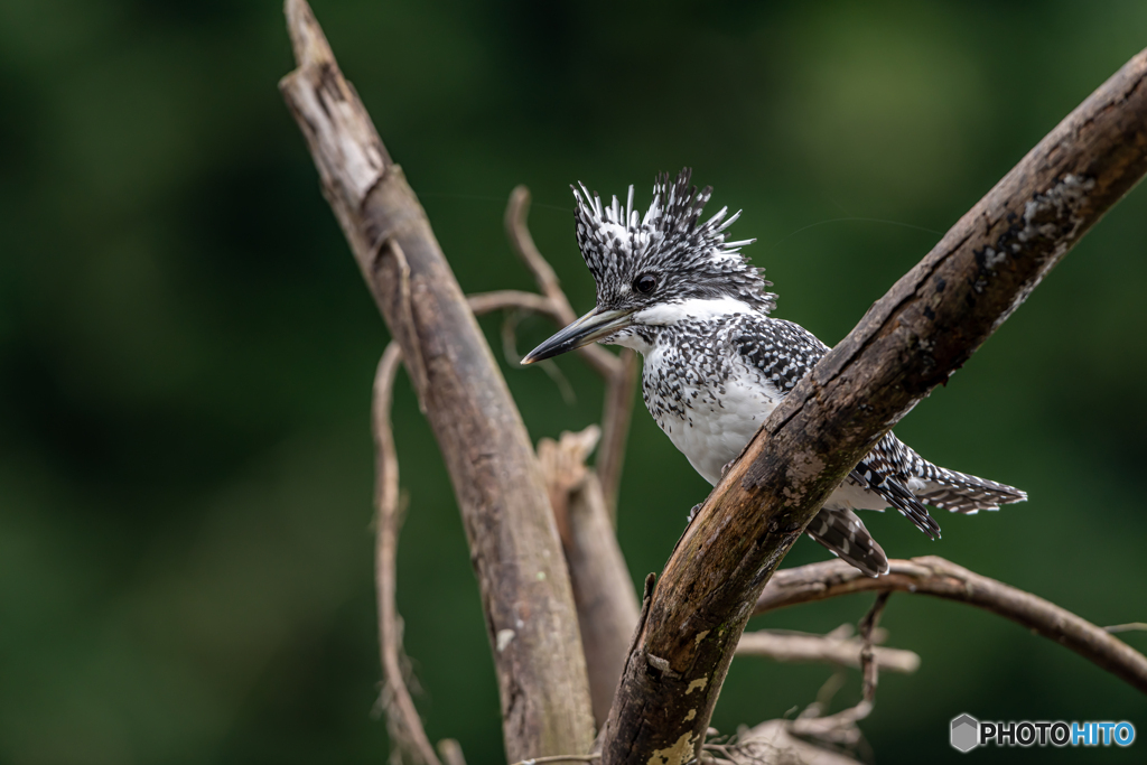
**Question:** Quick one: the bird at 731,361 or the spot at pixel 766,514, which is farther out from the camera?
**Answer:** bird at 731,361

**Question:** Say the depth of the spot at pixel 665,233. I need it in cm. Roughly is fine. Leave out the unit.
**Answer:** 86

